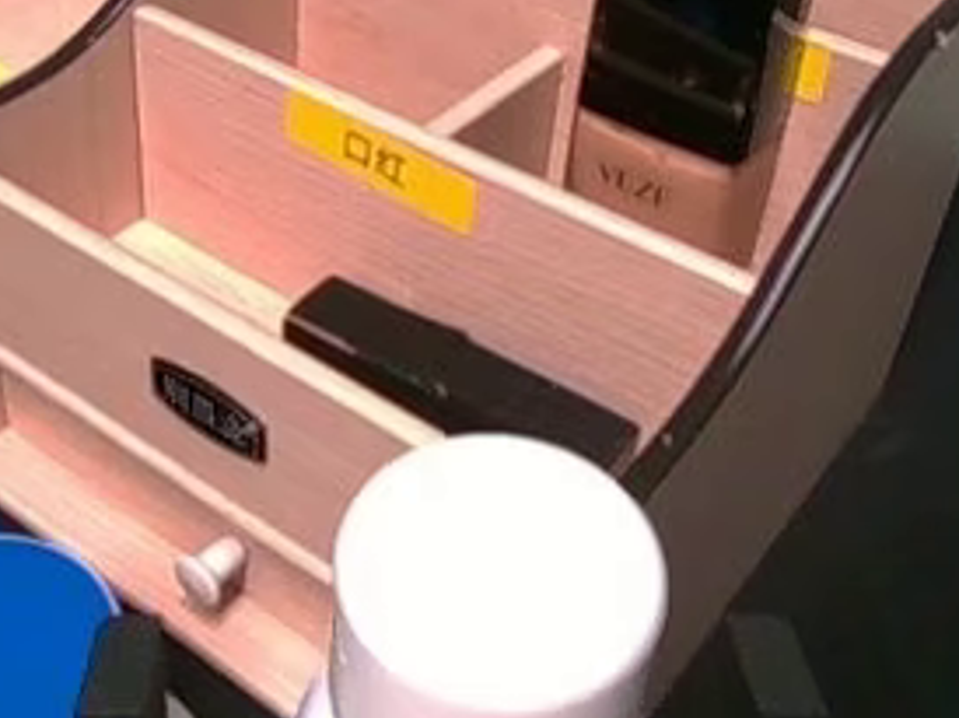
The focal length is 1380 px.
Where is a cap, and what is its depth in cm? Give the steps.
Location: (502, 576)
Opposite edges: (338, 626), (656, 637)
Apparent size = sqrt((656 - 338)**2 + (637 - 626)**2) = 318 px
Real size ~ 3.2 cm
Depth = focal length * real size / apparent size = 1380 * 3.2 / 318 = 13.9 cm
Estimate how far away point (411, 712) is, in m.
0.135
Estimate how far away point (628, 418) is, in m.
0.275
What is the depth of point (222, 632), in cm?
30.0
